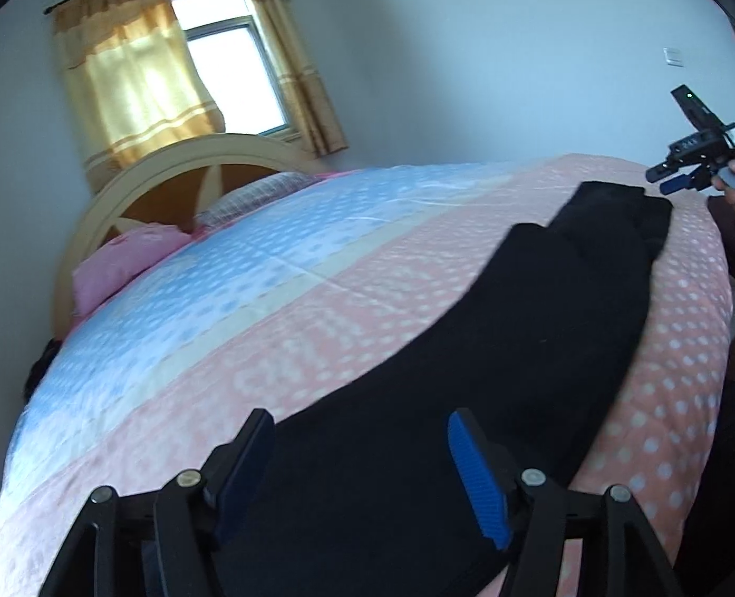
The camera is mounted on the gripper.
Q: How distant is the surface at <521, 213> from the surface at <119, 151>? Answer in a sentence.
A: distance from the surface at <119, 151> to the surface at <521, 213> is roughly 188 centimeters
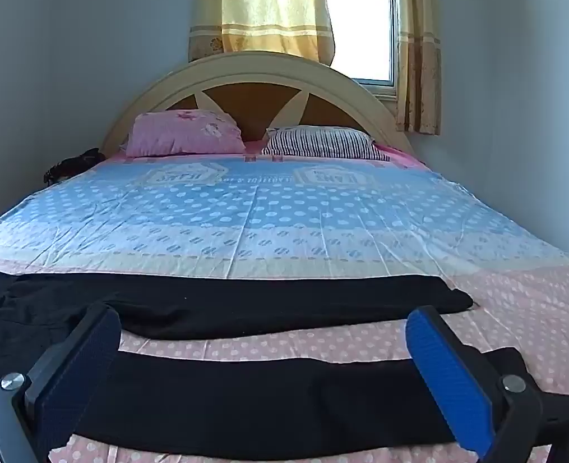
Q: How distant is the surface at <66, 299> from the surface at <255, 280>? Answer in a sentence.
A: distance from the surface at <255, 280> to the surface at <66, 299> is roughly 32 centimeters
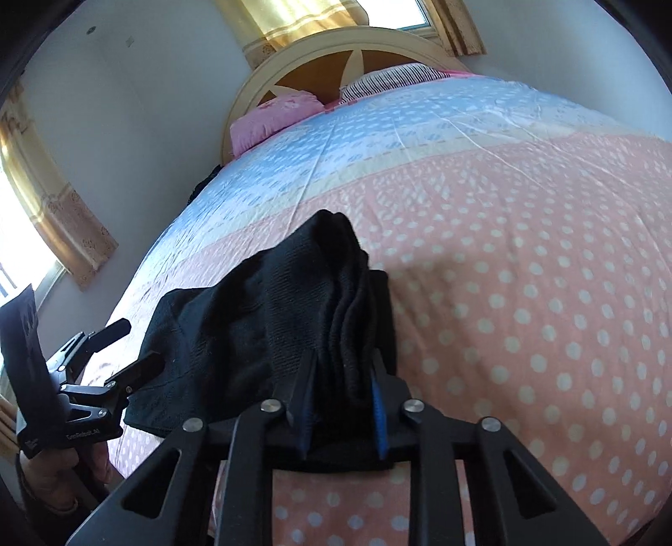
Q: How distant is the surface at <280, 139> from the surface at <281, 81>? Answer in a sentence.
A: distance from the surface at <281, 81> to the surface at <280, 139> is roughly 78 centimeters
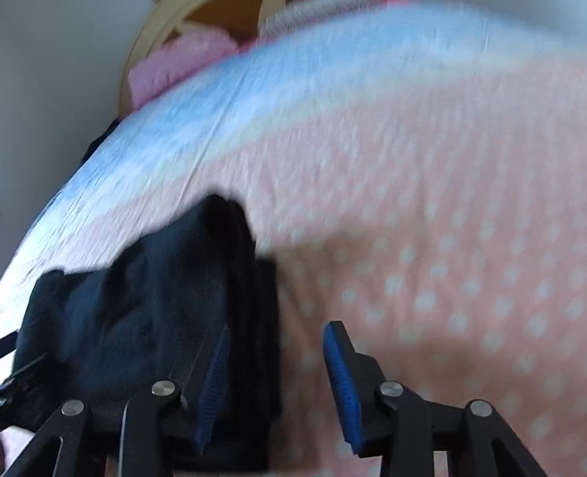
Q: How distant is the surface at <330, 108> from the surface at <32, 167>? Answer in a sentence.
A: distance from the surface at <32, 167> to the surface at <330, 108> is roughly 201 centimeters
